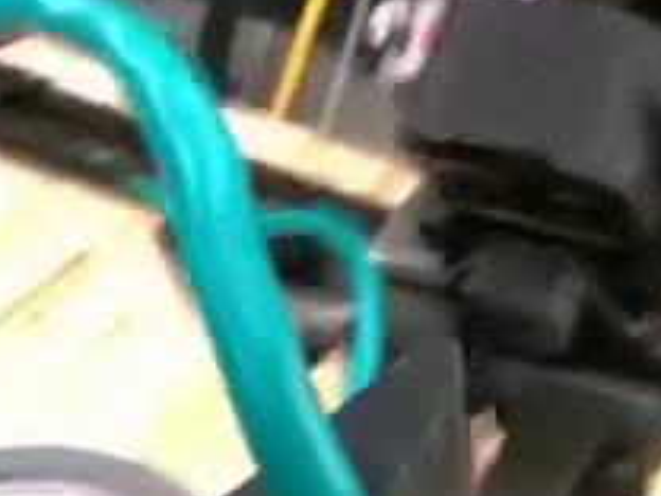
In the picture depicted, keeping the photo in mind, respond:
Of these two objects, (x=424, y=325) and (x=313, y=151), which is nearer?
(x=424, y=325)

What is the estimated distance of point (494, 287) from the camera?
218 millimetres

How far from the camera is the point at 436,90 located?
0.193 metres

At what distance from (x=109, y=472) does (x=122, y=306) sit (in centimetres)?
21.7

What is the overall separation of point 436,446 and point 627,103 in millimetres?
114

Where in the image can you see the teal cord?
(313,484)

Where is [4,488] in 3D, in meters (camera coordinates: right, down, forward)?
(-0.086, 0.065, 0.296)

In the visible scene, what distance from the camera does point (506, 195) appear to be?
212mm

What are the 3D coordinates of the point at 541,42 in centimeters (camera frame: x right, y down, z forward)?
(4.0, -3.8, 18.6)

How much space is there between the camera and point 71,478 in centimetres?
31.1

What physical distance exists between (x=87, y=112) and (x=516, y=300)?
50.3 centimetres

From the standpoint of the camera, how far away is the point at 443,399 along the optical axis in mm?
88

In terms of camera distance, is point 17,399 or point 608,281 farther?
point 17,399

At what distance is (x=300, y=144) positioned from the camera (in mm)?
728

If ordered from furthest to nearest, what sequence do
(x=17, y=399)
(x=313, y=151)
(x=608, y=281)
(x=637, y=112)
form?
(x=313, y=151)
(x=17, y=399)
(x=608, y=281)
(x=637, y=112)

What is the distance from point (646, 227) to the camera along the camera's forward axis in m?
0.198

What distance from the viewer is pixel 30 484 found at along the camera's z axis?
0.991 feet

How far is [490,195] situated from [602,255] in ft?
0.089
